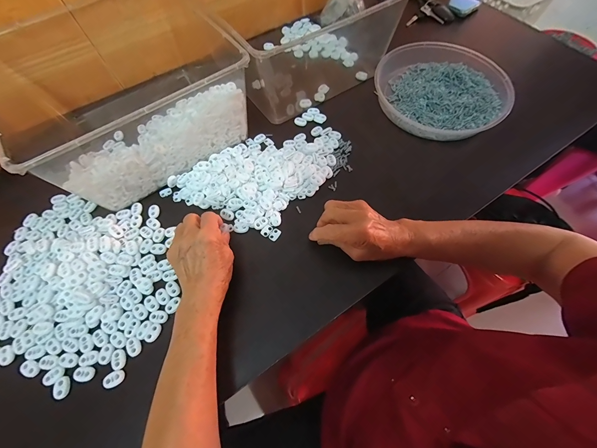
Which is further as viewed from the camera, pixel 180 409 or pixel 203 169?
pixel 203 169

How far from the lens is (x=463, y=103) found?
0.47 meters

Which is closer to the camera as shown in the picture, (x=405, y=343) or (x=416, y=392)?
(x=416, y=392)

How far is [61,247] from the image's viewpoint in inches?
14.54

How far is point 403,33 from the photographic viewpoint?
2.024 ft

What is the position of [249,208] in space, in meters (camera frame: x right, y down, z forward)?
(-0.073, -0.023, 0.391)

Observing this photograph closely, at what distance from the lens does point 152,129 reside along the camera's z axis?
1.441 ft

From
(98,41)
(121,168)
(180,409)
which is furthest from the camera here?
(98,41)

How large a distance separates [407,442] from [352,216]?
8.93 inches

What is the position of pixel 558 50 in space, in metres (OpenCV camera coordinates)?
(0.573, -0.382, 0.577)

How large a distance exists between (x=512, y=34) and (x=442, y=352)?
76.6cm

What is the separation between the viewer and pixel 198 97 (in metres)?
0.45

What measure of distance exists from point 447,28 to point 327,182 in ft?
1.70

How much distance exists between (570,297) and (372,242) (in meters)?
0.20

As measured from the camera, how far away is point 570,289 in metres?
0.27

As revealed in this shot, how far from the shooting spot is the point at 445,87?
50.0 cm

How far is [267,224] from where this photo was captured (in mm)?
386

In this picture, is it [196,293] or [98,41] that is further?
[98,41]

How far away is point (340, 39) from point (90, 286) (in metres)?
0.65

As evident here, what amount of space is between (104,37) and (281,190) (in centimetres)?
43.1

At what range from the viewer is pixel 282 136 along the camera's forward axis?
0.46m

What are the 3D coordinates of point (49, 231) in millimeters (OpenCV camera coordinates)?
(-372, 11, 390)

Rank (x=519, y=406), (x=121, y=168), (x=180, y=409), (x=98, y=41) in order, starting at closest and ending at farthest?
(x=519, y=406), (x=180, y=409), (x=121, y=168), (x=98, y=41)
